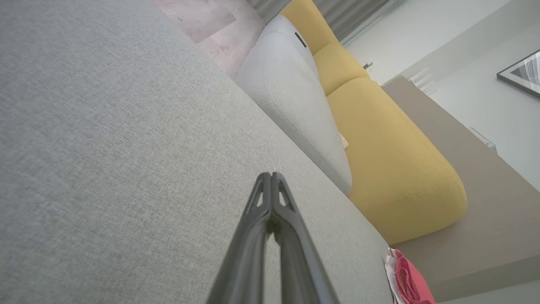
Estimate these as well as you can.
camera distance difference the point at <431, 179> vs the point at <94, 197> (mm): 605
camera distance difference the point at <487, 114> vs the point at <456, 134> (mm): 225
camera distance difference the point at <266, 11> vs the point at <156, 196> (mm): 3066
